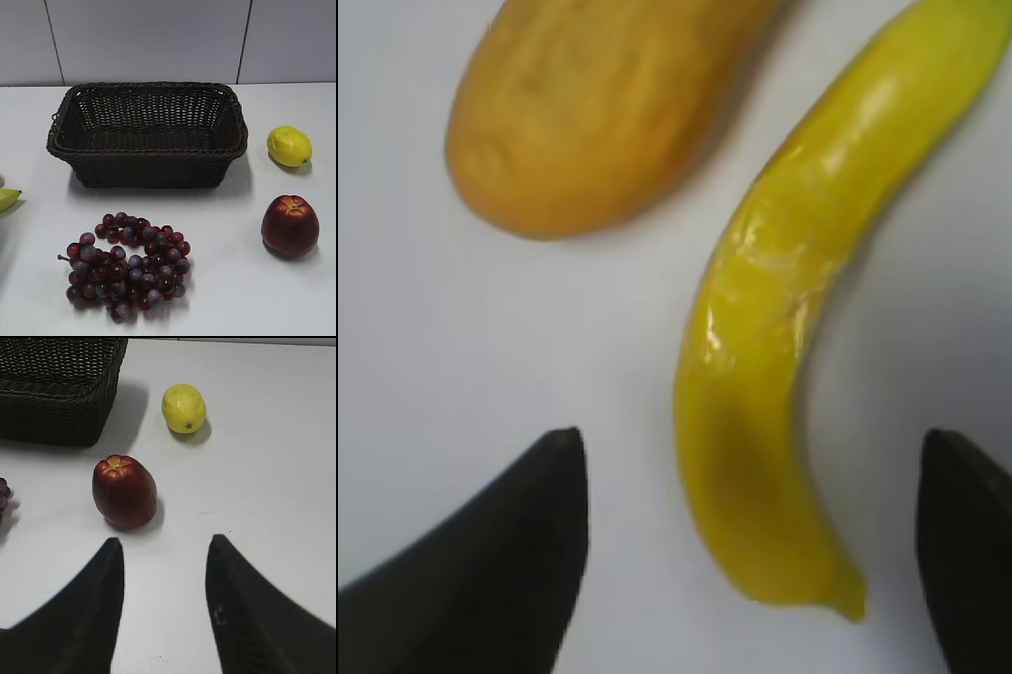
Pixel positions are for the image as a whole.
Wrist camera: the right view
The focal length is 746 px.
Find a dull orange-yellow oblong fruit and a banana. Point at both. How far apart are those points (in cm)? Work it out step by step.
Dull orange-yellow oblong fruit: pixel (611, 79), depth ≈ 16.1 cm
Banana: pixel (778, 308), depth ≈ 18.0 cm
Offset across the image ≈ 6.2 cm
Depth offset = 18.0 - 16.1 = 1.9 cm
Total distance = √(offset across the image² + depth offset²) = √(6.2² + 1.9²) = 6.5 cm
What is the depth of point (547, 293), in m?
0.206
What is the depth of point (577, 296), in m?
0.205
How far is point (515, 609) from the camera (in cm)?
8.8
